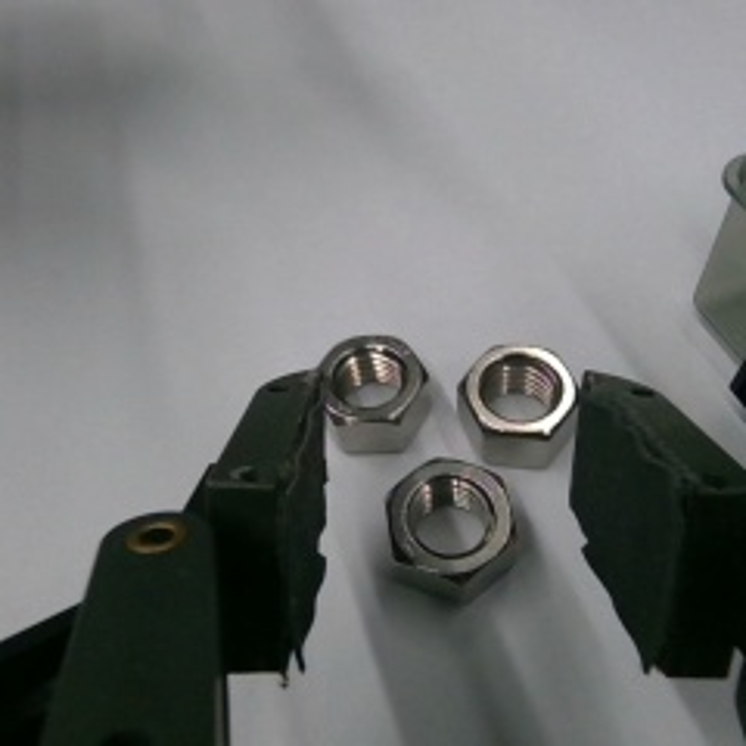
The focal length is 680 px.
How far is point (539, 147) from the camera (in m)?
0.183
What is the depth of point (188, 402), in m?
0.146
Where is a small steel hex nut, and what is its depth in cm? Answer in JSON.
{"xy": [368, 362], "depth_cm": 13.4}
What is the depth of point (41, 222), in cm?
18.8
